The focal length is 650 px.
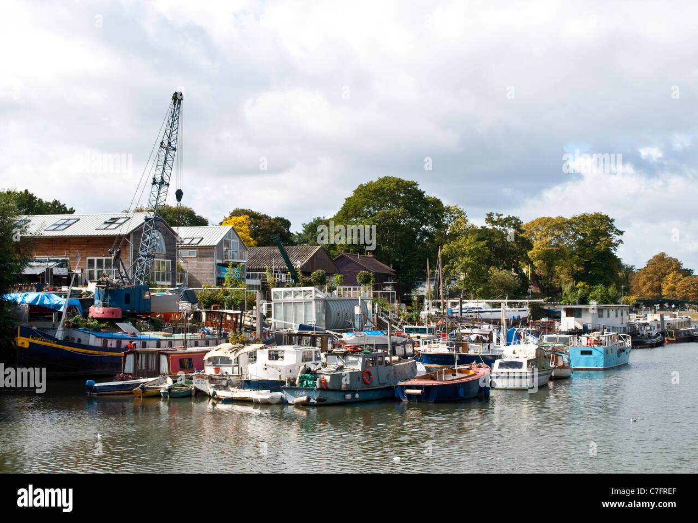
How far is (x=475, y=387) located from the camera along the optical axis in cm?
3556

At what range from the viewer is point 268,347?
35.4m

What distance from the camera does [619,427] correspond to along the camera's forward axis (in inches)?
1132

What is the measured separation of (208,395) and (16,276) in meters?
15.8

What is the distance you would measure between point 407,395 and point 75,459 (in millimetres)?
16894

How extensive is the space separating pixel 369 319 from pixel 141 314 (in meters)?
18.5

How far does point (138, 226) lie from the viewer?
6096cm

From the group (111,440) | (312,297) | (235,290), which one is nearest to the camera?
(111,440)

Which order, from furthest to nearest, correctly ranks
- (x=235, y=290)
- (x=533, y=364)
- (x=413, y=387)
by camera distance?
(x=235, y=290)
(x=533, y=364)
(x=413, y=387)

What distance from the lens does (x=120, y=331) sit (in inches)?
1863

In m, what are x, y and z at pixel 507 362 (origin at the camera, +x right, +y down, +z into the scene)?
(9.93, 6.33, 41.01)

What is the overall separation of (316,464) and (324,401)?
10188mm

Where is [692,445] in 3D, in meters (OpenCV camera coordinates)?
(13.26, 7.11, 25.33)

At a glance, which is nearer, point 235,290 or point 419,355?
point 419,355

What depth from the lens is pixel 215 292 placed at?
64.3 meters

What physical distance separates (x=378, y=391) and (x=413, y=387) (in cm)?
184

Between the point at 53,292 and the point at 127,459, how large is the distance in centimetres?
3008

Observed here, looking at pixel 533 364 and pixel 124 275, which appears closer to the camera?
pixel 533 364

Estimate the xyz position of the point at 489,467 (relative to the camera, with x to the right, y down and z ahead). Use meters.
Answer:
(4.61, 6.79, 21.55)

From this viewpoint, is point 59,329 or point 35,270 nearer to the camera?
point 59,329

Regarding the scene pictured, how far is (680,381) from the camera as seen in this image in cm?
4534

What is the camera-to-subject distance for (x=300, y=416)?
1184 inches

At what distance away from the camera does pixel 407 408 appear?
32574mm
